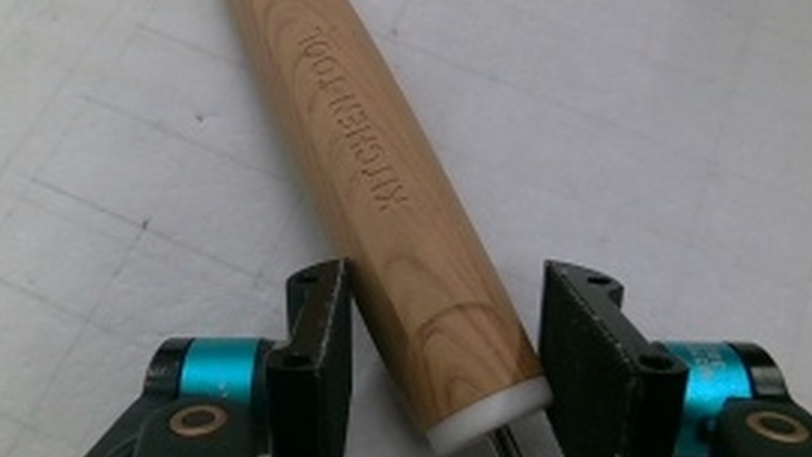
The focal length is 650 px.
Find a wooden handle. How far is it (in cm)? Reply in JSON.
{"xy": [431, 294], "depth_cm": 9.9}
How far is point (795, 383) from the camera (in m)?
0.118
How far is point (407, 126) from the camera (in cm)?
11.0
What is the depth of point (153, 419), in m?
0.068
